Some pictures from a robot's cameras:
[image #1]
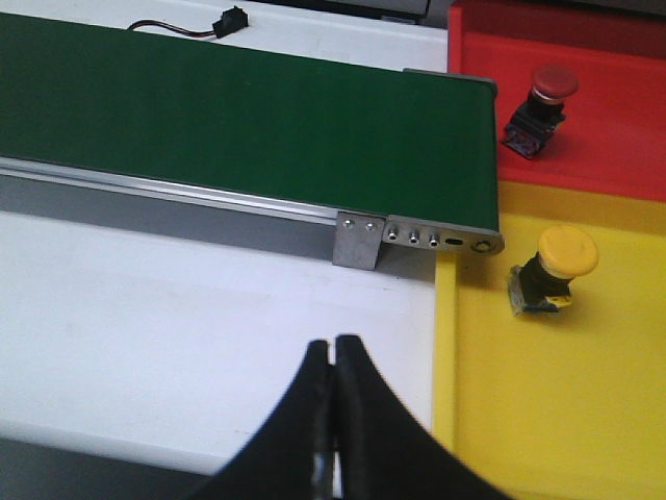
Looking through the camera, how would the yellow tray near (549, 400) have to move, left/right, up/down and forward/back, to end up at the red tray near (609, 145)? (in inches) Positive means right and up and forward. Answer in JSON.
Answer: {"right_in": 4.5, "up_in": 7.8, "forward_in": 5.4}
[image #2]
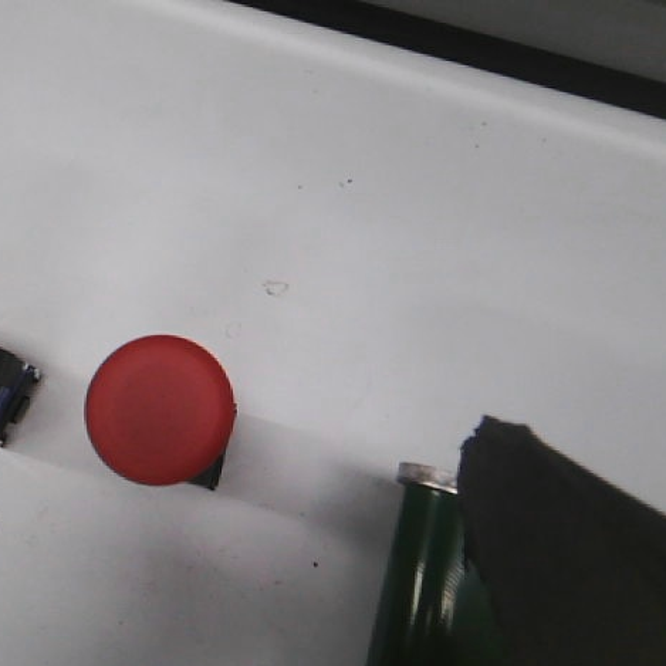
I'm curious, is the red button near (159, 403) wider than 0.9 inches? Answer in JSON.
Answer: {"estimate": true}
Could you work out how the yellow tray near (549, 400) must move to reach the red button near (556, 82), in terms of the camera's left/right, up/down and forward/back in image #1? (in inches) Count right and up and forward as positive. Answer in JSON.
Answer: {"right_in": 1.3, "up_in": 9.3, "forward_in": 2.6}
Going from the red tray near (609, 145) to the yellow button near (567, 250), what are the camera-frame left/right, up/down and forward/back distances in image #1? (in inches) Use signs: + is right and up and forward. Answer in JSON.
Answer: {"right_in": -4.4, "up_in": -3.7, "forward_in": -6.2}
